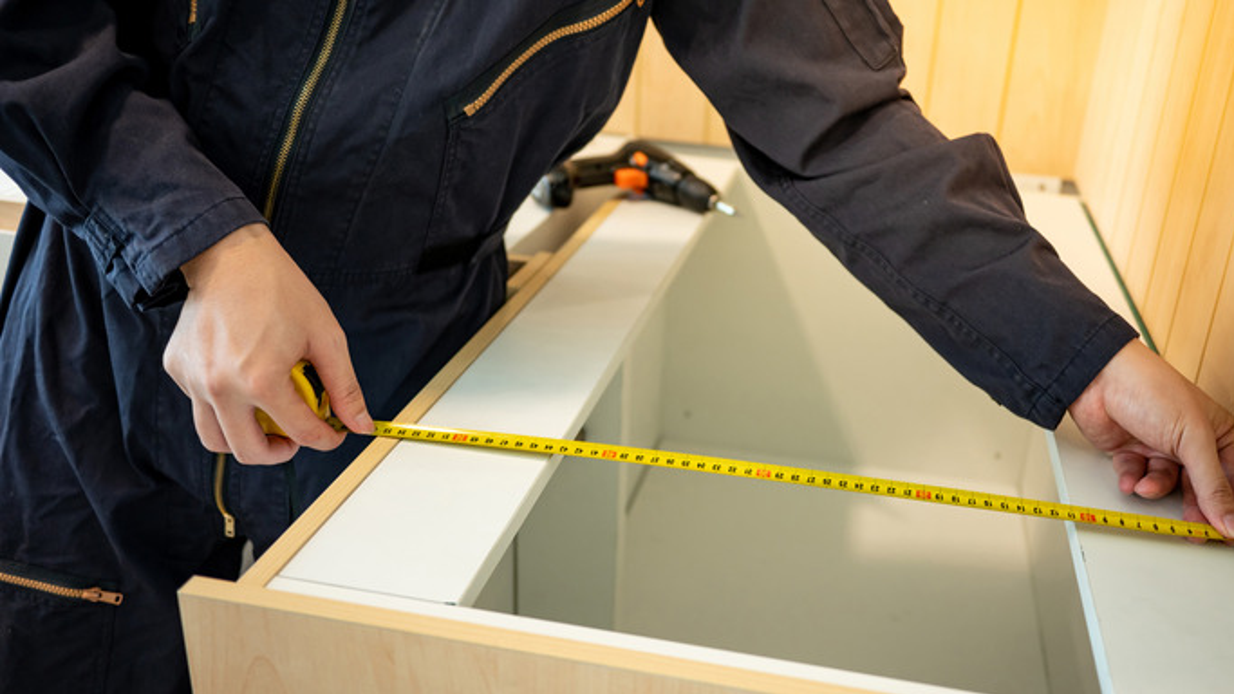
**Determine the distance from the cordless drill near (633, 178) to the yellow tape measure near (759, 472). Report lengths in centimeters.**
59.9cm

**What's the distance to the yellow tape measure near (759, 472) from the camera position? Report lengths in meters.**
0.993m

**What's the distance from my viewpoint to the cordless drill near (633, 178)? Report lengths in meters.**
1.532m

